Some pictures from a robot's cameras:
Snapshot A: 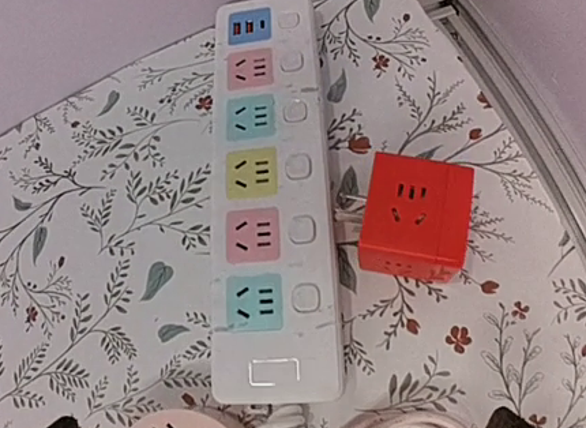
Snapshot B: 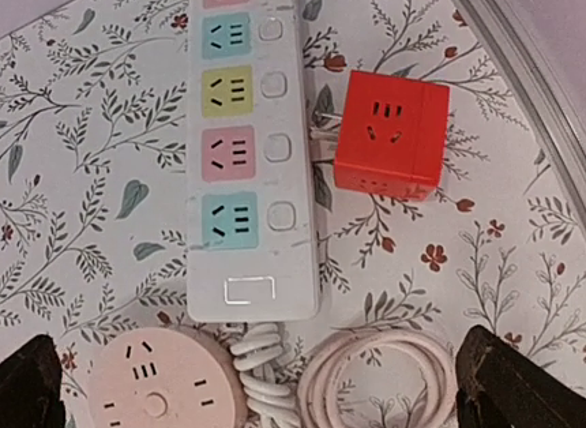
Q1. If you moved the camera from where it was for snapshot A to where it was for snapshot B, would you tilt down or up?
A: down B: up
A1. A

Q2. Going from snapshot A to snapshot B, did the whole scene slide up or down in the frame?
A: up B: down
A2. A

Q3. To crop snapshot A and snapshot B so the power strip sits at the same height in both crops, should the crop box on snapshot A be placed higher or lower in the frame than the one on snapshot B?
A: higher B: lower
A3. B

